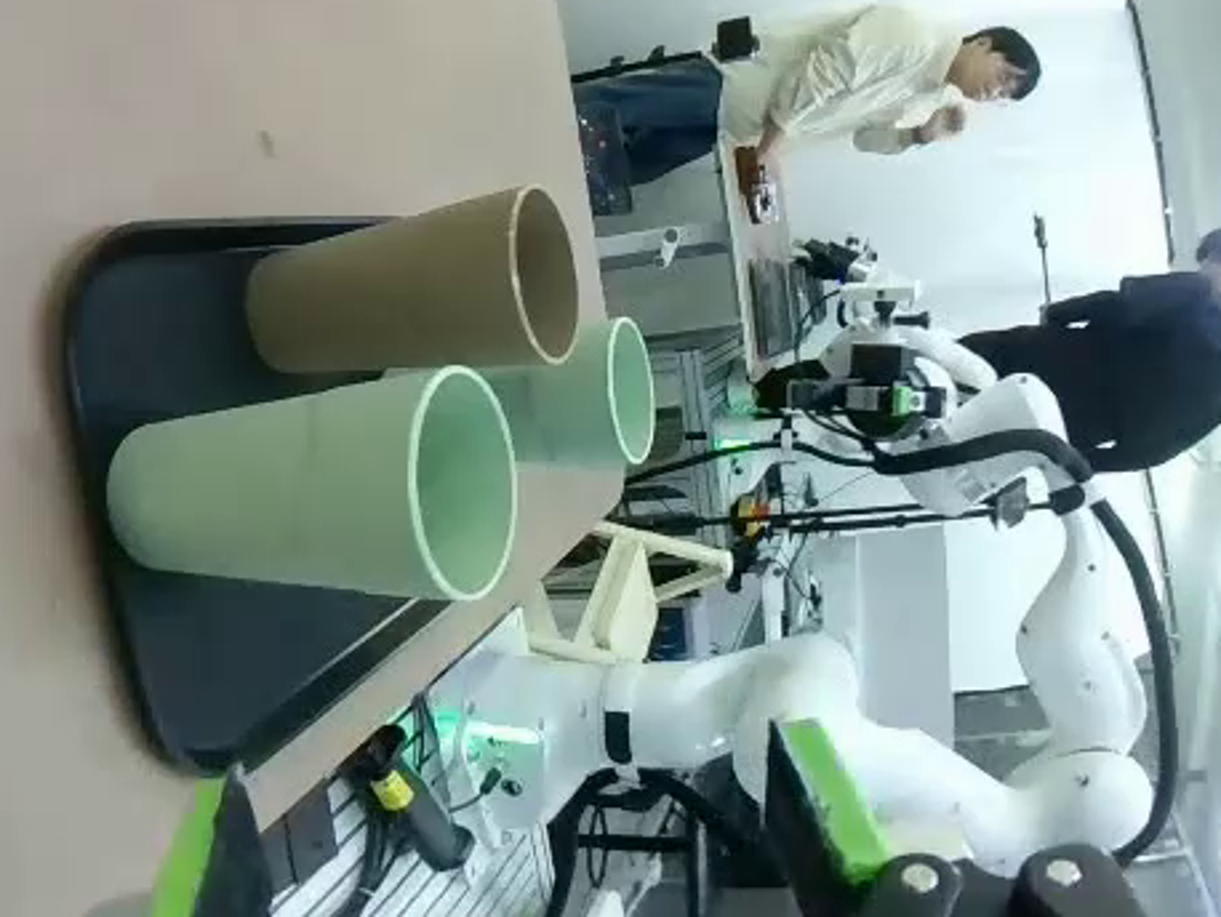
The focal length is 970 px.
To pick up the mint cup at (371, 486), how wide is it across? Roughly is fine.
roughly 67 mm
Need the mint cup at (371, 486)'s length. Roughly is fine.
Roughly 166 mm at its longest.
Estimate the distance from the camera to the tray. Roughly is fine.
It's about 446 mm away.
